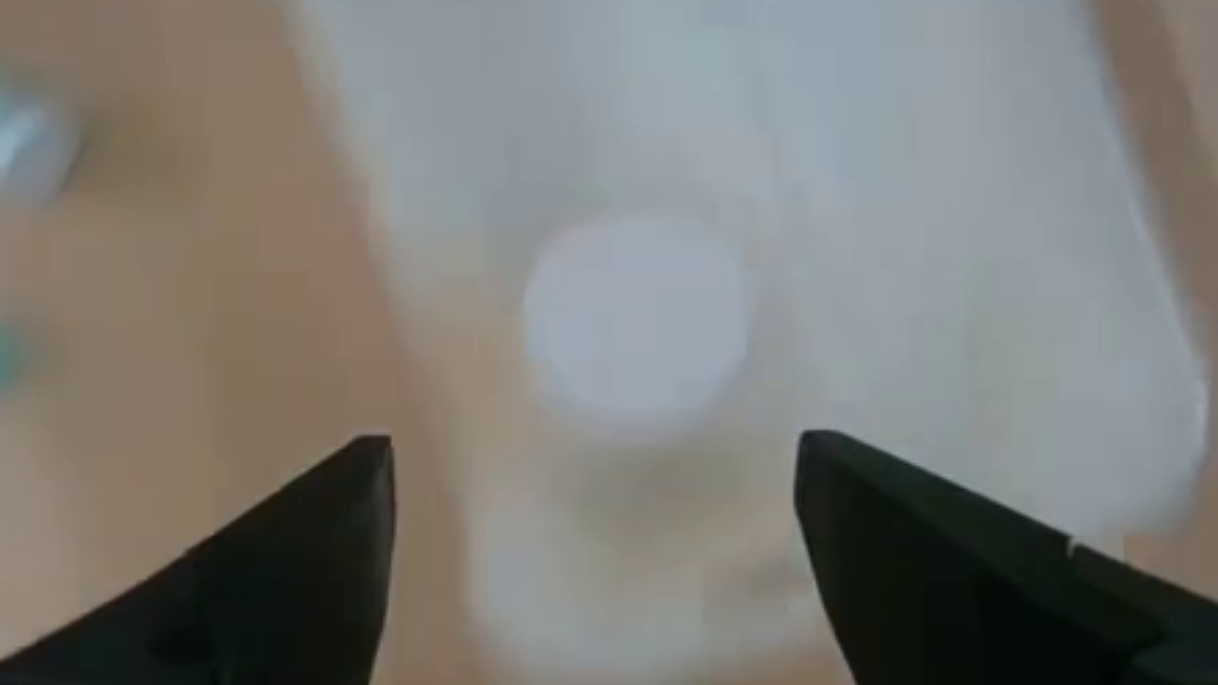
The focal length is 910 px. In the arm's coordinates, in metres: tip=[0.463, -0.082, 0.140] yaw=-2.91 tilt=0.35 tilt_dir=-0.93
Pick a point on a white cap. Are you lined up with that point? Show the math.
White cap: pixel (639, 295)
Spot straight below the gripper: (633, 367)
Offset right in the picture ~ 0.002 m
Offset up in the picture ~ 0.020 m
Picture right, in the arm's axes = (cos(yaw), sin(yaw)) = (cos(-2.91), sin(-2.91)) = (-0.973, -0.230)
Picture up, in the arm's axes = (-sin(yaw), cos(yaw)) = (0.230, -0.973)
Move = offset right * picture right + offset up * picture up = 0.002 * (-0.973, -0.230) + 0.020 * (0.230, -0.973) = (0.003, -0.020) m
Goal = tip + move = (0.463, -0.082) + (0.003, -0.020) = (0.466, -0.102) m
Length of the move = sqrt(0.003**2 + (-0.020)**2) = 0.02022 m
Lined up (within 0.02 m)? 0.02022 >= 0.02, so no
